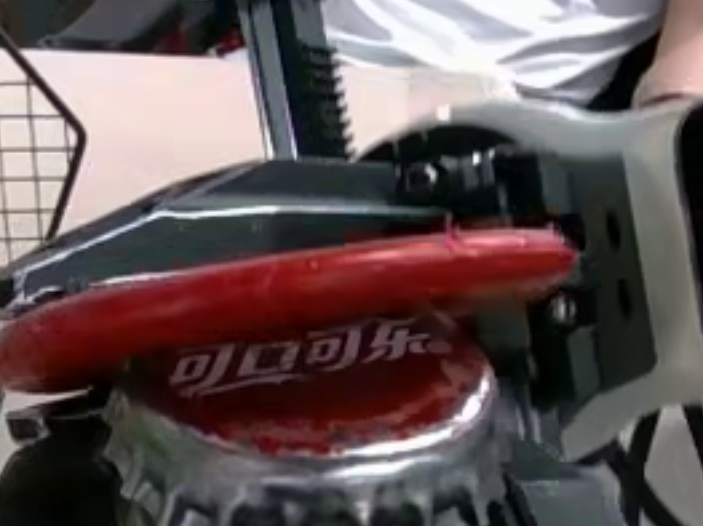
The spot at pixel x=148, y=335 is at a depth of 6.9 cm.
Of the spot at pixel x=610, y=356 and the spot at pixel x=322, y=369, the one in front from the camera's view is the spot at pixel x=322, y=369.
The distance between the lens and the spot at pixel x=196, y=276 is 7.0 cm.
The spot at pixel x=271, y=431 lies at roughly 6.7 cm from the camera.
The camera is separated from the spot at pixel x=690, y=132 by 15.7 cm.
A straight line from the spot at pixel x=196, y=276 to the spot at pixel x=610, y=356 would be 9.9 cm long.
The distance from the spot at pixel x=271, y=431 to the spot at pixel x=690, y=132 is 10.7 cm.
